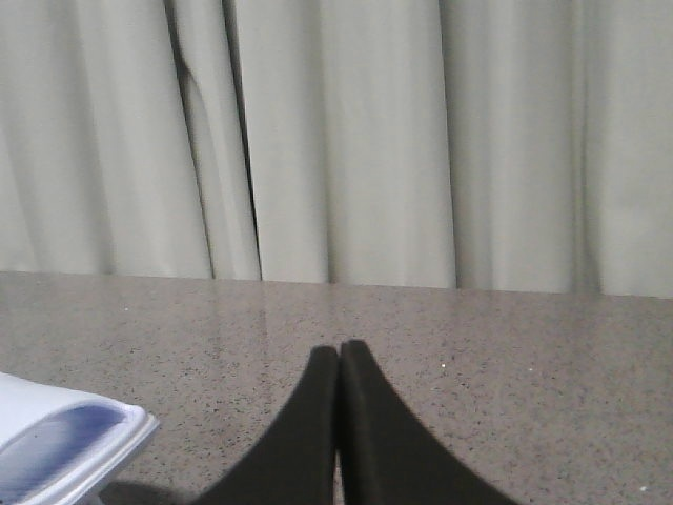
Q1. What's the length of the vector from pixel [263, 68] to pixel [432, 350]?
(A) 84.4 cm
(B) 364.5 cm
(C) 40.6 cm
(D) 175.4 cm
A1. C

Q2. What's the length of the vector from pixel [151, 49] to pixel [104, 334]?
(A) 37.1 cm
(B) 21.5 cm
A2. A

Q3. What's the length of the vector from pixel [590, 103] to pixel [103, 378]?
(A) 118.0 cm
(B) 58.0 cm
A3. B

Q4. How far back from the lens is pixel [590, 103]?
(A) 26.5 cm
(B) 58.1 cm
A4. B

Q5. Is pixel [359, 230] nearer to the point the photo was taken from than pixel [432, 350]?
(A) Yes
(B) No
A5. B

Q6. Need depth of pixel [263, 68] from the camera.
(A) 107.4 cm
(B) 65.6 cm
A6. B

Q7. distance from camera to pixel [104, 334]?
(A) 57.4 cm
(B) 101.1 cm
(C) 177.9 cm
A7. A

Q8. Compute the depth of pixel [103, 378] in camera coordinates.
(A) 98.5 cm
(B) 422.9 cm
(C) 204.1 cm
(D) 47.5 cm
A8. D

